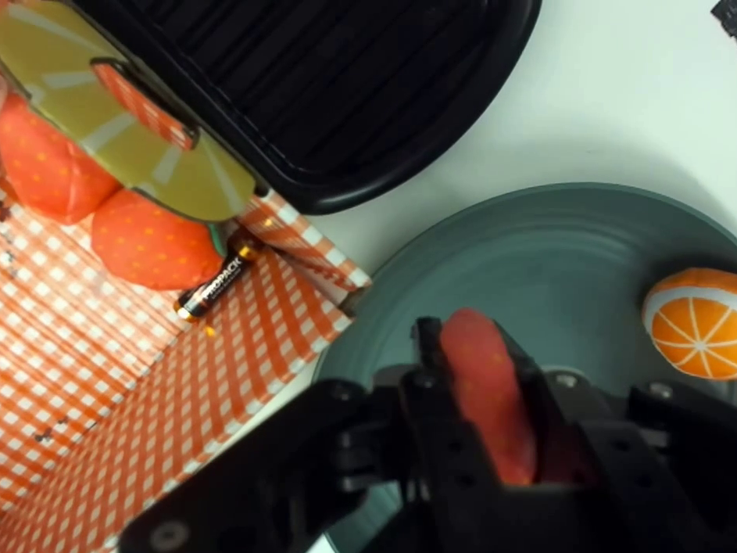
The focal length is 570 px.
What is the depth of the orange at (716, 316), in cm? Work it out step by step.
Actual span ~ 5.1 cm
Edges: (702, 377), (727, 272)
Span in pixels = sqrt((727 - 702)**2 + (377 - 272)**2) = 108 px
Depth = focal length * actual span / span in pixels = 570 * 5.1 / 108 = 26.9 cm
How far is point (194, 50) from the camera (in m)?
0.261
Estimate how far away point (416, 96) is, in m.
0.268
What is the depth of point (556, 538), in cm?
8.4
